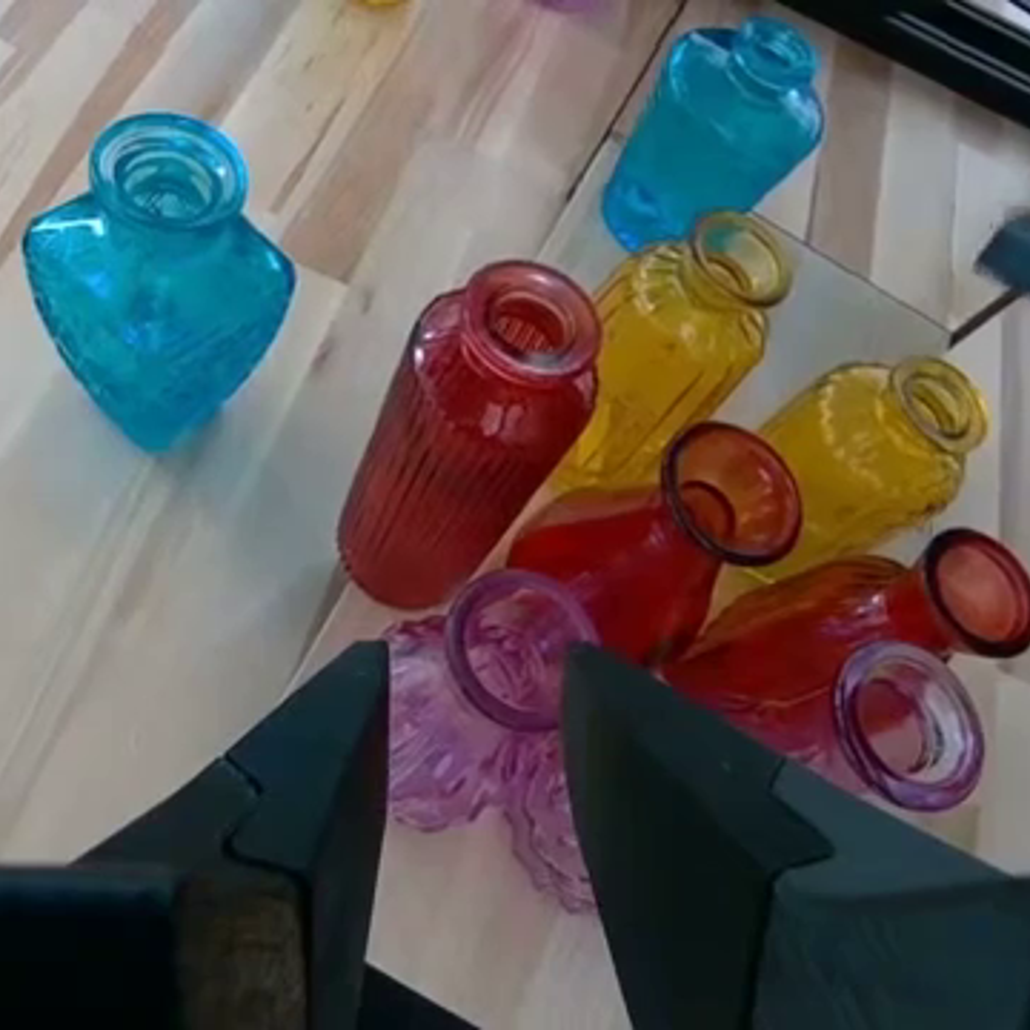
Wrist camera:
**Question:** Edge to edge, how wide is the red vase at 490,399?
**Answer:** 5 centimeters.

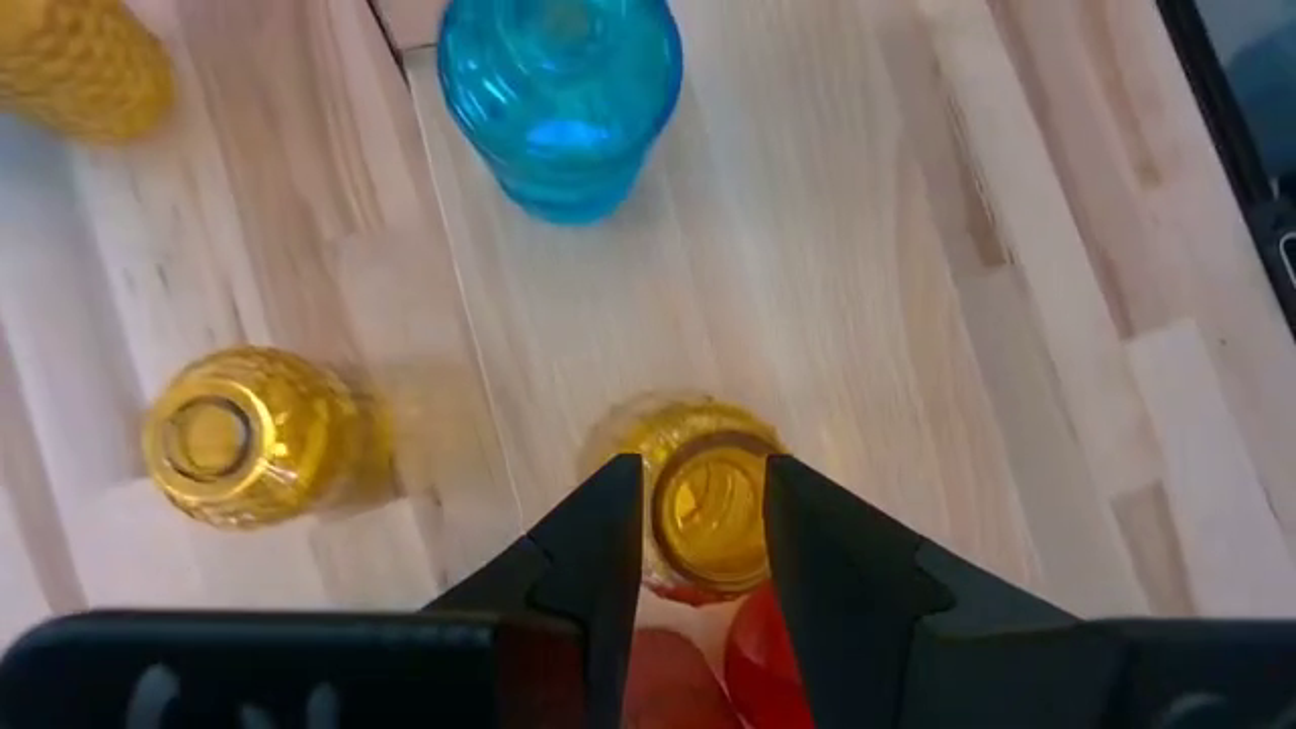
**Question:** Edge to edge, how wide is the yellow vase at 264,436?
**Answer:** 6 centimeters.

